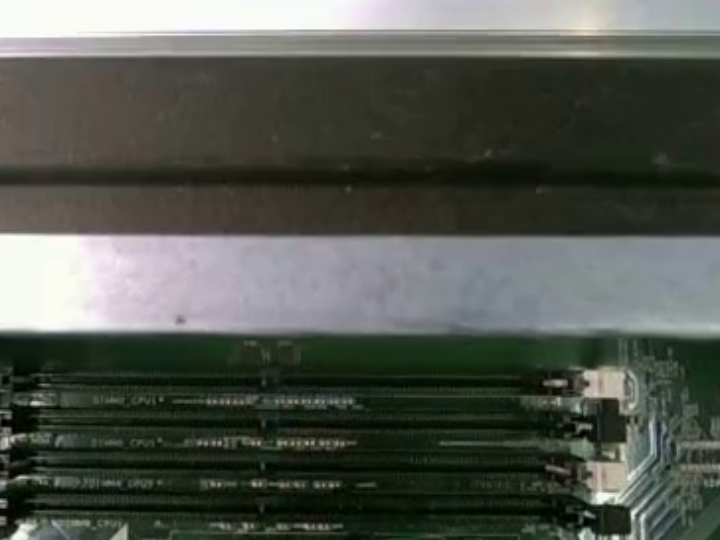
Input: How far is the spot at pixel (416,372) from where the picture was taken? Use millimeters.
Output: Approximately 198 mm
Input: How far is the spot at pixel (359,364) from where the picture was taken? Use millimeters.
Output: Approximately 198 mm
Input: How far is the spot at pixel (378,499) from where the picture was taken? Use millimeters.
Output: Approximately 193 mm
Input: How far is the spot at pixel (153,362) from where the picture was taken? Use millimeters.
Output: Approximately 194 mm
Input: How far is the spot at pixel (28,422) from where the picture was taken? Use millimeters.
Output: Approximately 187 mm
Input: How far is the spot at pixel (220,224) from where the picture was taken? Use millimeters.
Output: Approximately 51 mm
